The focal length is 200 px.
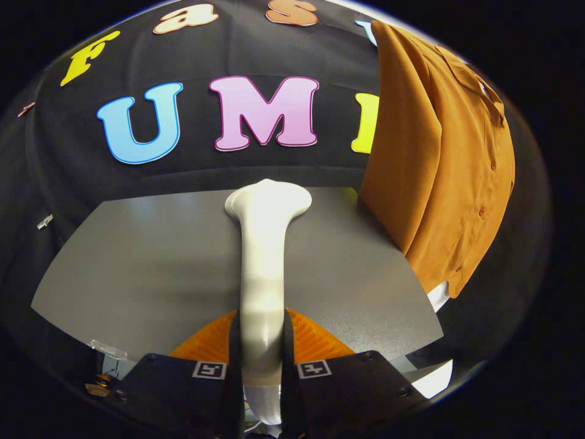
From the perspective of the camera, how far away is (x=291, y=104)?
1.884 feet

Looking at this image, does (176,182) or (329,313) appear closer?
(329,313)

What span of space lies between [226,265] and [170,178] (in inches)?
22.56

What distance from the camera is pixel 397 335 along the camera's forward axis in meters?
0.137

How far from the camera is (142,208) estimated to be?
281mm

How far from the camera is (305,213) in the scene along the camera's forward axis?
0.943 ft

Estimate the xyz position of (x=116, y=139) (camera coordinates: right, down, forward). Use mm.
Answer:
(-573, -327, 417)

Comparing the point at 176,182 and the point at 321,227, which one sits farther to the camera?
the point at 176,182

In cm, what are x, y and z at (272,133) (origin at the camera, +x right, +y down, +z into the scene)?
(-6.0, -33.7, 62.5)

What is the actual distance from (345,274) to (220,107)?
24.63 inches

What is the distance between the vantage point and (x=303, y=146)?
0.692 meters

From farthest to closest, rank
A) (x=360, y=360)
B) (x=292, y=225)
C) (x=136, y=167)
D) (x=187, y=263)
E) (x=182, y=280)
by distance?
(x=136, y=167)
(x=292, y=225)
(x=187, y=263)
(x=182, y=280)
(x=360, y=360)

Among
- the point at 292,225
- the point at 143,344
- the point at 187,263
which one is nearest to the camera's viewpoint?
the point at 143,344

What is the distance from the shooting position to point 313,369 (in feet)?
0.198

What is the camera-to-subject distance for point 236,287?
0.181 m

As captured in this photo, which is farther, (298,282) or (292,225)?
(292,225)

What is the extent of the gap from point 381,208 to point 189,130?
600 millimetres

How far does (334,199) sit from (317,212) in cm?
5.6

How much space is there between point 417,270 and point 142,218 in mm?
440

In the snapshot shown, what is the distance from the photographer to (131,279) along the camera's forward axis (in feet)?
0.537

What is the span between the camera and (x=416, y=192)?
0.191 metres

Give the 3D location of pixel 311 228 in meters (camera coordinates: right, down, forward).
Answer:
(0.025, 0.014, 0.261)

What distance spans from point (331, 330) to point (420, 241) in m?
0.170
